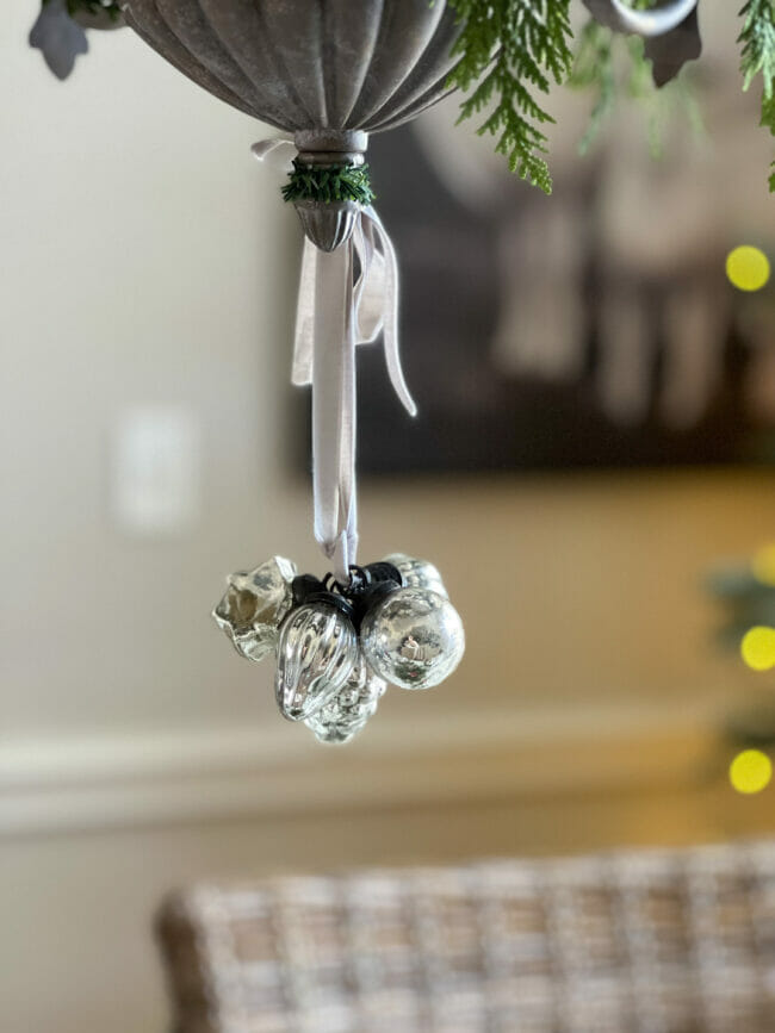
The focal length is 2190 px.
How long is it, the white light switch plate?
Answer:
0.12 metres
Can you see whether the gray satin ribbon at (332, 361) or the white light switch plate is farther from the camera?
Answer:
the white light switch plate
